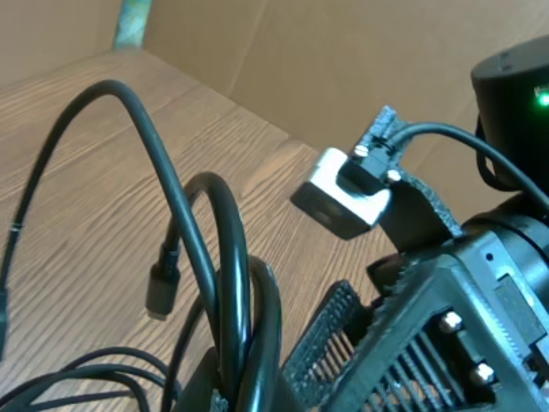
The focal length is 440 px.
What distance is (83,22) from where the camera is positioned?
2.349 feet

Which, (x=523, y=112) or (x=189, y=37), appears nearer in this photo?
(x=523, y=112)

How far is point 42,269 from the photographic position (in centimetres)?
44.4

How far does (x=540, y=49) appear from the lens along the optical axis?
215 mm

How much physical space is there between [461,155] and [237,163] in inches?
15.32

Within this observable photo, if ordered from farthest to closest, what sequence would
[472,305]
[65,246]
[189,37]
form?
[189,37], [65,246], [472,305]

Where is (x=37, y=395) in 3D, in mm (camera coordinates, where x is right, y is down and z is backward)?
(-199, 159, -354)

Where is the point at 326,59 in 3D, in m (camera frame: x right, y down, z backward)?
(0.090, -0.256, -0.782)

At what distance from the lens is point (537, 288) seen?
19.8cm

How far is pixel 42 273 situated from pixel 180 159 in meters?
0.291

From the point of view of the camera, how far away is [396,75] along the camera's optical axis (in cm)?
75.7

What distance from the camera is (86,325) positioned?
422 mm

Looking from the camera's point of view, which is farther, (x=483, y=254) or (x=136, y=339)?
(x=136, y=339)

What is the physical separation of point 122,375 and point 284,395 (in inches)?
14.96

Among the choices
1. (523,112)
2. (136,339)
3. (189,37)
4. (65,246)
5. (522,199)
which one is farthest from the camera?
(189,37)

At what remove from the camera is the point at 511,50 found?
23.1 cm

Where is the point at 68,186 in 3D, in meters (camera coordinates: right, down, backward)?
(-0.260, -0.024, -0.541)

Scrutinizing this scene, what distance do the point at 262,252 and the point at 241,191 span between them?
0.404 feet

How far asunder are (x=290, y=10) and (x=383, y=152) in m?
0.635

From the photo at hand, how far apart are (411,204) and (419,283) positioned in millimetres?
57

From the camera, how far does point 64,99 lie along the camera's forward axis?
2.171ft

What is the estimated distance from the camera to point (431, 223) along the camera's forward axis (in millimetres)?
210

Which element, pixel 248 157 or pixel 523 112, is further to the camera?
pixel 248 157
